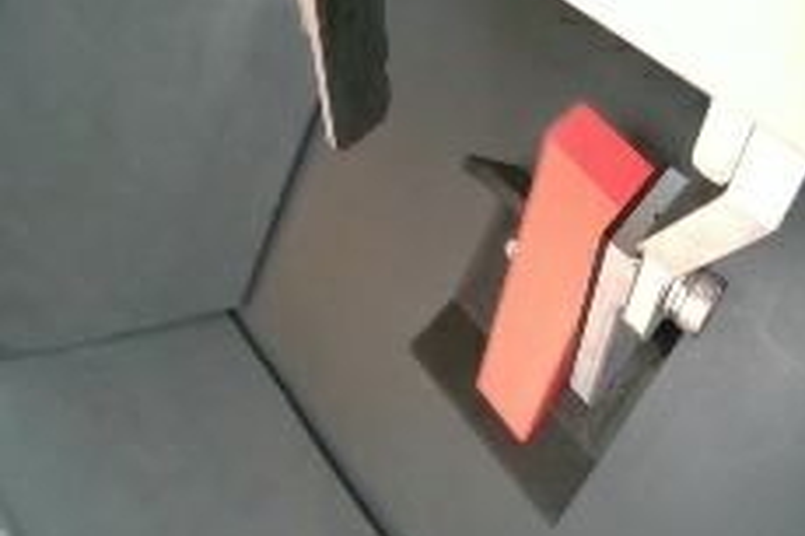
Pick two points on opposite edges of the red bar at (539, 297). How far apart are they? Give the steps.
Real size ≈ 14.7 cm
Opposite edges: (494, 406), (610, 128)
Size in the image = √((610 - 494)² + (406 - 128)²) = 301 px
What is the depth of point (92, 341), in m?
0.469
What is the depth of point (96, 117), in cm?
39.0
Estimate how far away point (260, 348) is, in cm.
47.3
